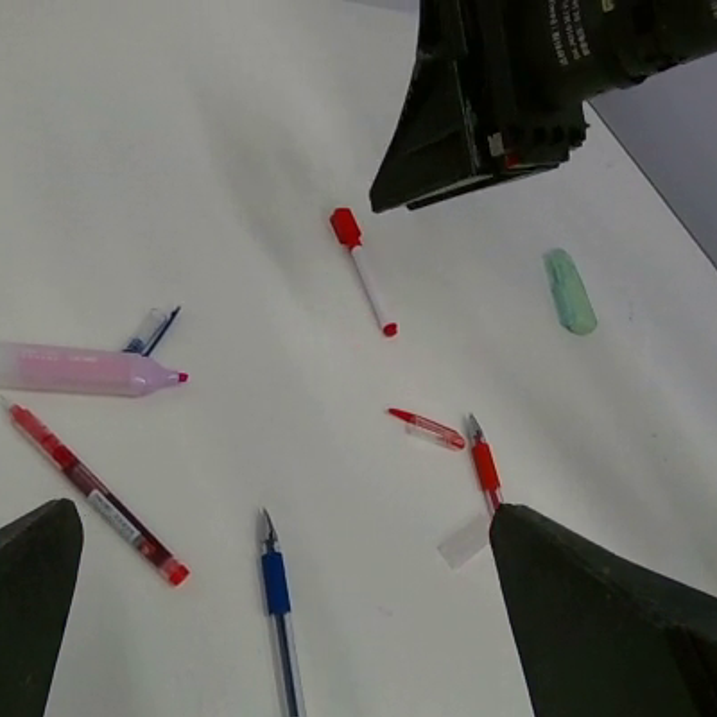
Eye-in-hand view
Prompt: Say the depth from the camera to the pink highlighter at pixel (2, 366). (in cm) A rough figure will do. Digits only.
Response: 34

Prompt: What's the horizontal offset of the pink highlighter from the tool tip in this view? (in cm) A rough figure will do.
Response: left by 14

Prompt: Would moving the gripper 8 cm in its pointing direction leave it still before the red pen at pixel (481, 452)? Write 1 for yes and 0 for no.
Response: 1

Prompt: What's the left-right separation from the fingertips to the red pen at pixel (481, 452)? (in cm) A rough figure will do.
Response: right by 11

